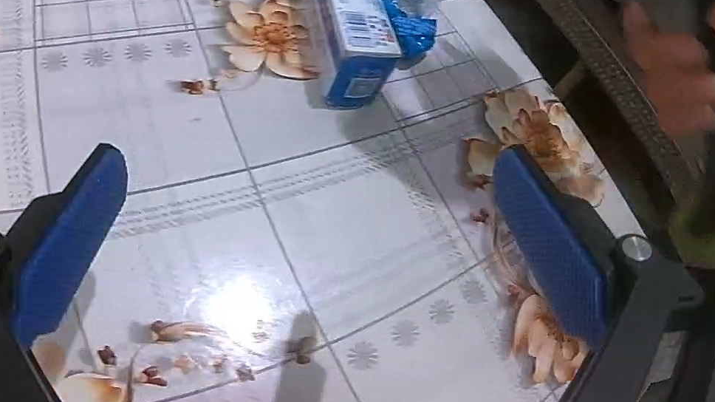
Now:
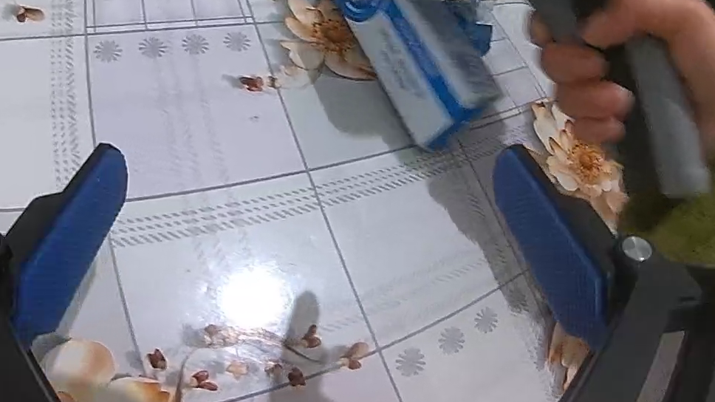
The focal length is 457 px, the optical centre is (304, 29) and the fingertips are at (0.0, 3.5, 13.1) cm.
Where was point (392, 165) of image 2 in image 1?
[334, 160]
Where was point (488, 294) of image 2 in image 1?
[441, 286]
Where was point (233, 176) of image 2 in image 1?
[175, 177]
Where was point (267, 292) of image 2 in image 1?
[212, 288]
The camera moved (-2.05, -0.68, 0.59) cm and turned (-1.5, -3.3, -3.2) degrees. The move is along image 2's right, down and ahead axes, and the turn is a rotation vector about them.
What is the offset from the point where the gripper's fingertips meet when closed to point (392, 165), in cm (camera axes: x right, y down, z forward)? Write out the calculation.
In image 1: (334, 160)
Lens distortion: too large to triangulate
Depth by eye: about 23.5 cm
Right of the camera: about 4.7 cm
Down from the camera: about 7.3 cm
From the fingertips = (right, down, depth) - fingertips = (4.7, 7.3, 23.5) - (0.0, 3.5, 13.1) = (4.7, 3.8, 10.4) cm
If I closed now, would that point be between the fingertips? no
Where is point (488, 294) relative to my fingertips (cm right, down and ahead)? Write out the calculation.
In image 1: (441, 286)
Lens distortion: too large to triangulate
Depth by eye: about 19.5 cm
Right of the camera: about 9.6 cm
Down from the camera: about 13.8 cm
From the fingertips = (right, down, depth) - fingertips = (9.6, 13.8, 19.5) - (0.0, 3.5, 13.1) = (9.6, 10.3, 6.4) cm
If I closed now, would that point be between the fingertips? no
